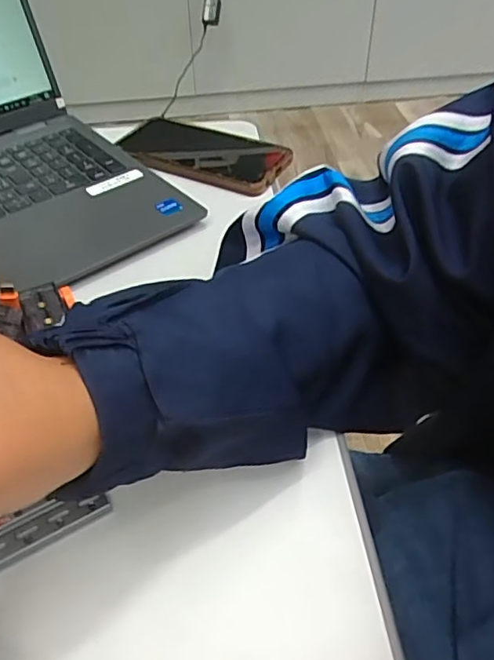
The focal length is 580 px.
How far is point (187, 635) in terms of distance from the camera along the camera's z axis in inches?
9.89

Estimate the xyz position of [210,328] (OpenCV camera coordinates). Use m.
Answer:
(-0.015, -0.001, 0.243)

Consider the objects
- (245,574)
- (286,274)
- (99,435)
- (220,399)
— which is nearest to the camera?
(99,435)

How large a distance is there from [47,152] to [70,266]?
4.96 inches

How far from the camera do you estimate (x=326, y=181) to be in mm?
340

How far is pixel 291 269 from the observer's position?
306 millimetres

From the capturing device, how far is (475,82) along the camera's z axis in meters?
2.05

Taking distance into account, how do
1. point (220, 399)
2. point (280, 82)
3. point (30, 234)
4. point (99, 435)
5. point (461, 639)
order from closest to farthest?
point (99, 435), point (220, 399), point (461, 639), point (30, 234), point (280, 82)

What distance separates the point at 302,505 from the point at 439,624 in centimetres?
18.2

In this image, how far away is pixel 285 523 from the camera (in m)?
0.29

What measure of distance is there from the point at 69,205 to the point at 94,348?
0.983 feet

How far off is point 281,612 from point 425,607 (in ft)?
0.62

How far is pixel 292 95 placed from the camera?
1.97 metres

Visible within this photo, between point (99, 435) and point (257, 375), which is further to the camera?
point (257, 375)

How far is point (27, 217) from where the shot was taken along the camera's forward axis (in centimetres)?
46.0

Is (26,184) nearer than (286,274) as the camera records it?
No

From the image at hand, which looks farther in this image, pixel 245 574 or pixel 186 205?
pixel 186 205

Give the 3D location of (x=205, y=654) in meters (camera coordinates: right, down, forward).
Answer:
(-0.018, 0.137, 0.247)

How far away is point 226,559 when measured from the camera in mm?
274

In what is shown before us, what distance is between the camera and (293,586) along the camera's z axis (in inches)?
10.61

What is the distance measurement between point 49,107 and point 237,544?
1.566 feet

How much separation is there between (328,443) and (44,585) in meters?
0.16

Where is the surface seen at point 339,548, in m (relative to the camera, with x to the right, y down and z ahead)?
(0.044, 0.104, 0.281)
